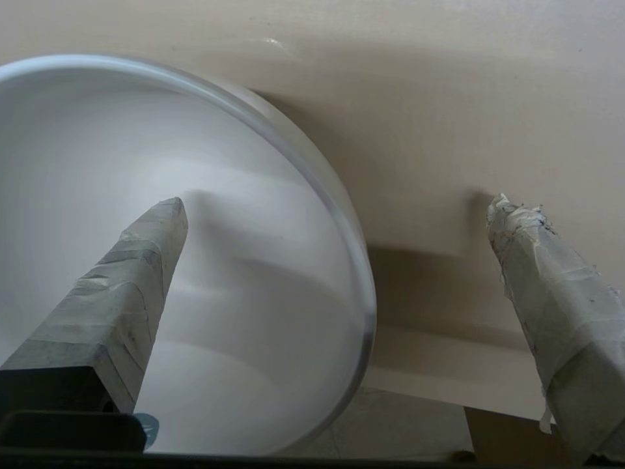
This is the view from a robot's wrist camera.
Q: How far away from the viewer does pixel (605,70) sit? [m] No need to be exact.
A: 0.12
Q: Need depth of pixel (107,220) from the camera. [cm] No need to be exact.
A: 14
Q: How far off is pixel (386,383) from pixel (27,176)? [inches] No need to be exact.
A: 6
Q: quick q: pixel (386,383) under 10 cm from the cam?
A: Nope
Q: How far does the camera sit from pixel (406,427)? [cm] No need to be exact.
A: 130
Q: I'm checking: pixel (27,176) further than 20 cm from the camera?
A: Nope
